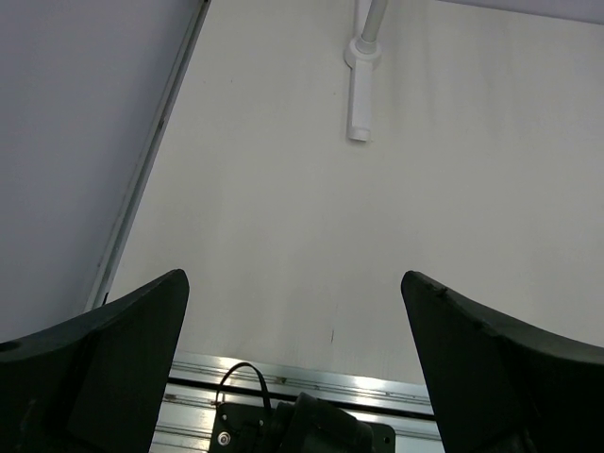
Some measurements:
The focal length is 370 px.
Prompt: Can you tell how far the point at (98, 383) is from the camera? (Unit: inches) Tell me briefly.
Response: The point at (98, 383) has a depth from the camera of 3.2 in.

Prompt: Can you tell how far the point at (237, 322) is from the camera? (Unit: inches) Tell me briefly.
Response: The point at (237, 322) has a depth from the camera of 17.9 in.

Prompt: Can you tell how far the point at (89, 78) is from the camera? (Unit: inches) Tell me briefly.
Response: The point at (89, 78) has a depth from the camera of 16.0 in.

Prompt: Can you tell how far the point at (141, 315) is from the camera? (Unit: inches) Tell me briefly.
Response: The point at (141, 315) has a depth from the camera of 4.0 in.

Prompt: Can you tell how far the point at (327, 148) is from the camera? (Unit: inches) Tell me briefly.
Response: The point at (327, 148) has a depth from the camera of 22.1 in.

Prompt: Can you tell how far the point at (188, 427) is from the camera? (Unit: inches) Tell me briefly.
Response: The point at (188, 427) has a depth from the camera of 15.8 in.

